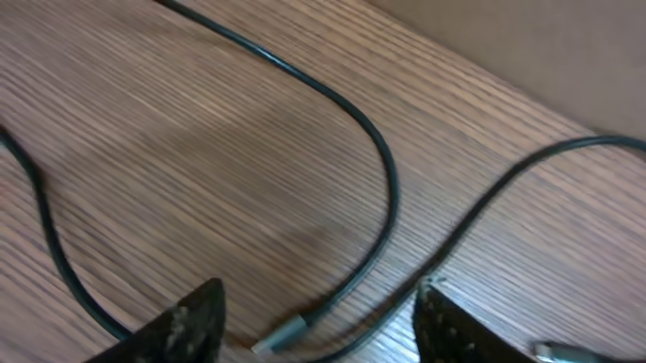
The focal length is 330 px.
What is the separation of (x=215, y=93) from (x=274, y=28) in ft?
0.189

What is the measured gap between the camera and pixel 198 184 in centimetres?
18.5

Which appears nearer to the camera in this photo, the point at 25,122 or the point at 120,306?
the point at 120,306

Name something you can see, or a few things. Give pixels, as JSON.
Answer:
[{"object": "loose strand", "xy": [392, 175]}]

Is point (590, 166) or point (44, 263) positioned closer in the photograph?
point (44, 263)

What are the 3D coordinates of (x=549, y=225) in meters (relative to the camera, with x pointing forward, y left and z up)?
(0.186, -0.129, -0.025)

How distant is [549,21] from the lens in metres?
0.168

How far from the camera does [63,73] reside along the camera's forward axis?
0.199 meters

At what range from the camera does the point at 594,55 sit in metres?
0.169

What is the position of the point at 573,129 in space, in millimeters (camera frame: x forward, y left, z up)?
(201, -155, 33)

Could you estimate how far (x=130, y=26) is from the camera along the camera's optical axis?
20.8cm

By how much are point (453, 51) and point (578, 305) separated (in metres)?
0.165

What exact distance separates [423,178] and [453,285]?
61 mm

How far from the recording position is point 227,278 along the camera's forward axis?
173 millimetres

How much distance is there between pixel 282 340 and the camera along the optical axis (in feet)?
0.538

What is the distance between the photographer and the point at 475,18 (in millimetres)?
190

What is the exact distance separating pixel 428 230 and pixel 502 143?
72 millimetres
